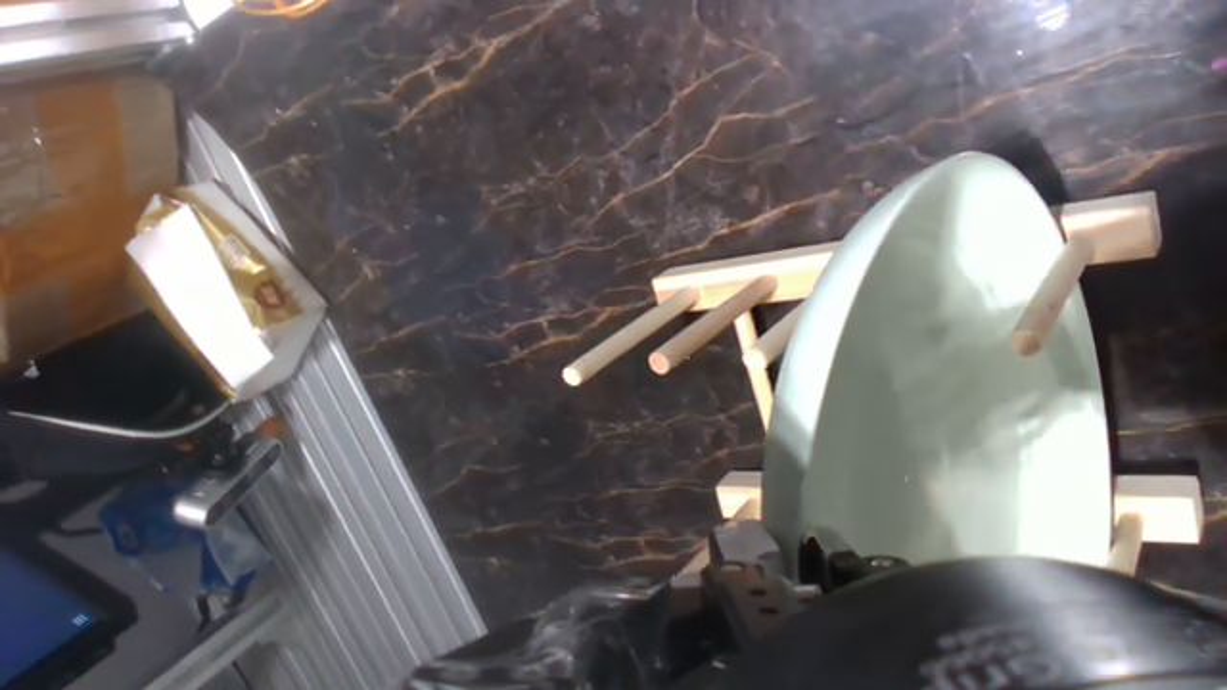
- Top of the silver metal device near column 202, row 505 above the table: 97 mm
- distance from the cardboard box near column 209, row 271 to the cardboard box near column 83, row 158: 95 mm
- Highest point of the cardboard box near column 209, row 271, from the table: 65 mm
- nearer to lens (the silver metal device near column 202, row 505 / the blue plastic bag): The silver metal device
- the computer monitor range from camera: 498 mm
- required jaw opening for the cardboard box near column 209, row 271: 84 mm
